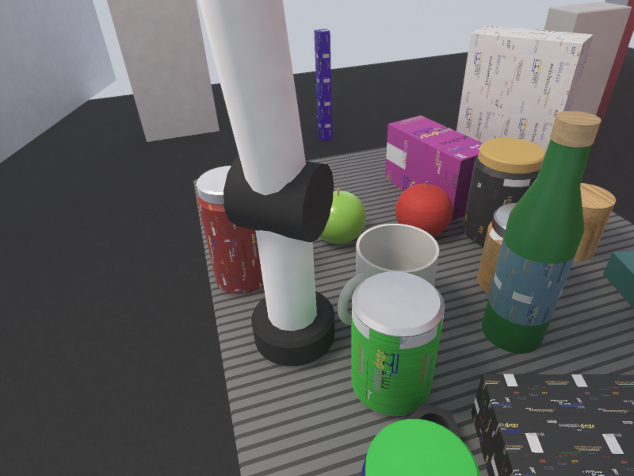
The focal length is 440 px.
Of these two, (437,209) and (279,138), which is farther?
(437,209)

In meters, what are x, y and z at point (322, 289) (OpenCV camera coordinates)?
(0.007, 0.061, 0.529)

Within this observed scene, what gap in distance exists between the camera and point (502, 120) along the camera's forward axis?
67.0 centimetres

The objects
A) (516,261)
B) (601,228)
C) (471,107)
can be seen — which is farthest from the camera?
(471,107)

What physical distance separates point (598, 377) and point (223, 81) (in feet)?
1.18

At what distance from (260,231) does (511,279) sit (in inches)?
9.08

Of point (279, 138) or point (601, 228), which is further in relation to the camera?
point (601, 228)

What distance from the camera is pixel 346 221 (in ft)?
1.83

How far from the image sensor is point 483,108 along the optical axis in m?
0.68

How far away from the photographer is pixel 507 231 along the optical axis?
1.288ft

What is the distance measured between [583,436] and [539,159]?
31.2cm

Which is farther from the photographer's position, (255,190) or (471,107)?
(471,107)

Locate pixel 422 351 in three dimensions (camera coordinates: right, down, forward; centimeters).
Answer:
(8.1, 8.7, 34.0)

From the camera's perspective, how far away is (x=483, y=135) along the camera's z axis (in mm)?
701

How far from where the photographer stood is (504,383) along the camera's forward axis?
0.35 meters

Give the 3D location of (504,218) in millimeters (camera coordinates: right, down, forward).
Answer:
(198, -21, 465)

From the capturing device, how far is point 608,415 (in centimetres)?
32.2

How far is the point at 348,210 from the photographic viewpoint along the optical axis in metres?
0.56

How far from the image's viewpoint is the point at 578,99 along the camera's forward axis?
1808mm

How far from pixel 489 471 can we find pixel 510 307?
145 mm

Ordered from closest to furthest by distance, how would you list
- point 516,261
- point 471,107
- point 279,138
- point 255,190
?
point 279,138, point 255,190, point 516,261, point 471,107

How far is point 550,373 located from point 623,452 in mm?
121

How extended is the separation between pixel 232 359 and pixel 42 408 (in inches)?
54.12
